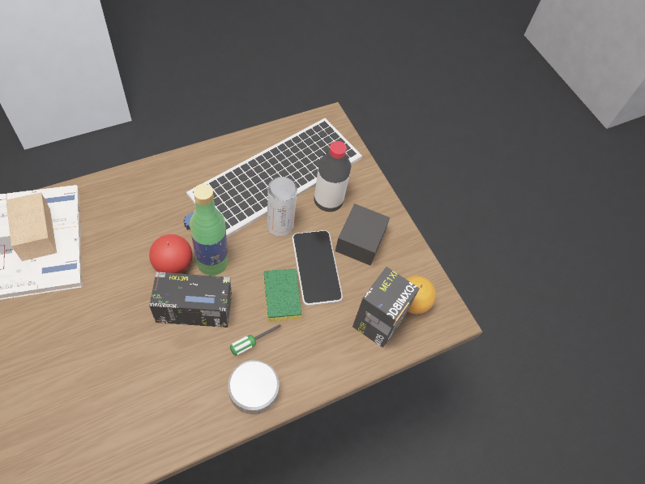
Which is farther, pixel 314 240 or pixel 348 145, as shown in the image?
pixel 348 145

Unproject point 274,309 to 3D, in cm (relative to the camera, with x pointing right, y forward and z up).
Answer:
(-8.7, 106.9, -12.1)

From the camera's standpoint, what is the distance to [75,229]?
1.12 m

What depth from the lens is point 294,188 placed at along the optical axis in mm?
1073

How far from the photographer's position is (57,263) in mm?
1080

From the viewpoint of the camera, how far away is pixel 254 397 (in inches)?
38.37

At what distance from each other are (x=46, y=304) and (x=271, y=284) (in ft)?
1.32

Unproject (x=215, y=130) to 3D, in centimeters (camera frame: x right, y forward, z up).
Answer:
(-39.6, 220.5, 41.5)

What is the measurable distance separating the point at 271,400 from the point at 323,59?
178.7 centimetres

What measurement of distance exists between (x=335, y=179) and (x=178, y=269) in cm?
33.3

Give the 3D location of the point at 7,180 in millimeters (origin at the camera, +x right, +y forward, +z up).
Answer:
(-1065, 2008, 208)

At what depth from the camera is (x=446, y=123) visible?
2332 millimetres

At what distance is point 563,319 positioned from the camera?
6.370 feet

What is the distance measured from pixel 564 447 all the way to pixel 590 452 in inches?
3.02

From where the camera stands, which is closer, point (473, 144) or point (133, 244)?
point (133, 244)

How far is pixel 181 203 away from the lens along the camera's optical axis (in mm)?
1193

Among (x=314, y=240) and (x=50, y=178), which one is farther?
(x=50, y=178)

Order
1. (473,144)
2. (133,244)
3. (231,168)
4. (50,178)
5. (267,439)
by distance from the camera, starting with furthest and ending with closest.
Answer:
1. (473,144)
2. (50,178)
3. (267,439)
4. (231,168)
5. (133,244)

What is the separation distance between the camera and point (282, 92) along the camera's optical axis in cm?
233.1

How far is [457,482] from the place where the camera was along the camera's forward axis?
165.1cm

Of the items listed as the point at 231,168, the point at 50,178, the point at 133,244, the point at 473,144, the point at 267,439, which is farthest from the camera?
the point at 473,144

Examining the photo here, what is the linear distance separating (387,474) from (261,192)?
3.004ft

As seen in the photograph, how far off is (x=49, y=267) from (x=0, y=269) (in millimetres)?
84
